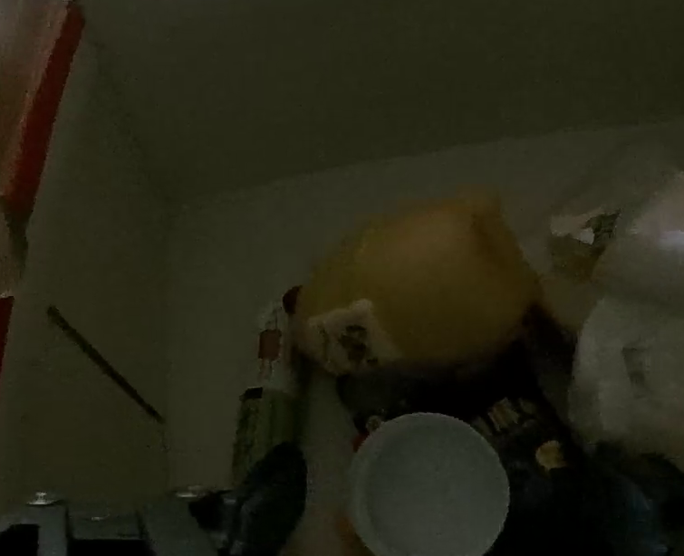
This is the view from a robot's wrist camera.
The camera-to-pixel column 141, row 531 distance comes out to 3.8 inches.
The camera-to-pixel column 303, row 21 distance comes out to 8.8 inches.
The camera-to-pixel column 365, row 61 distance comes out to 9.5 inches.
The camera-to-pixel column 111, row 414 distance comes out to 7.4 inches.
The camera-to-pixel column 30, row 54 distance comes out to 70.9 inches.
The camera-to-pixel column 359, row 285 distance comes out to 7.4 inches.
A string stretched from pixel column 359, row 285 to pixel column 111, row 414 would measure 3.2 inches.
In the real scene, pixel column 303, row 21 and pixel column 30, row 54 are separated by 75.5 inches, point to point.
